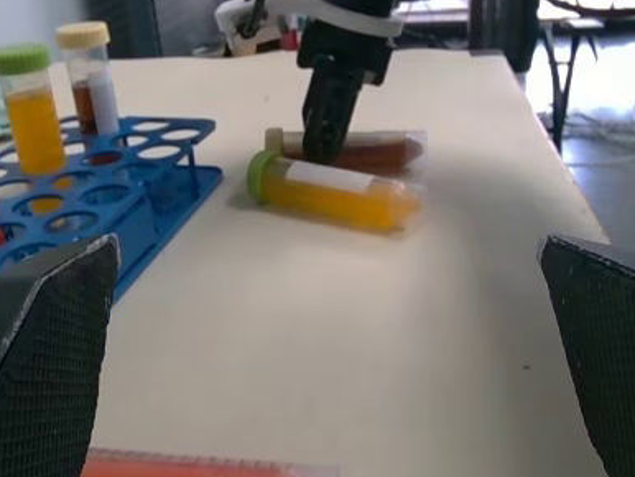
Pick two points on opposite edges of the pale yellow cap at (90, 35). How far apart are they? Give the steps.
True span ≈ 3.4 cm
Opposite edges: (56, 35), (109, 35)
Span in pixels = 109 - 56 = 53 px
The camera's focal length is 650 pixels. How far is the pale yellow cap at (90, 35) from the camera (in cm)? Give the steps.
Distance = focal length · true span / span in pixels = 650 · 3.4 / 53 = 41.7 cm
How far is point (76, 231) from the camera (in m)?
0.323
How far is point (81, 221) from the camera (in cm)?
33.5
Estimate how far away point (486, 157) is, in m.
0.484
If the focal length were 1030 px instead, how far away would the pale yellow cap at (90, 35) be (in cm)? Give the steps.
Distance = focal length · true span / span in pixels = 1030 · 3.4 / 53 = 66.1 cm
